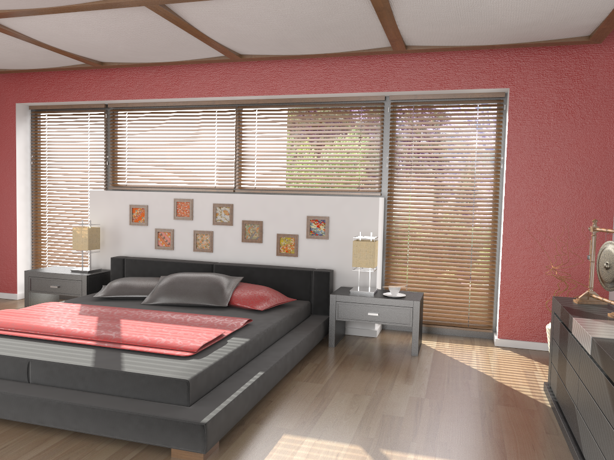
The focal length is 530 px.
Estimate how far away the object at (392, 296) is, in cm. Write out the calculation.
Opposite edges: (382, 294), (406, 295)
Physical span ≈ 18.3 cm
Span in pixels = sqrt((406 - 382)^2 + (295 - 294)^2) = 24 px
Distance = focal length * physical span / span in pixels = 530 * 18.3 / 24 = 404.1 cm
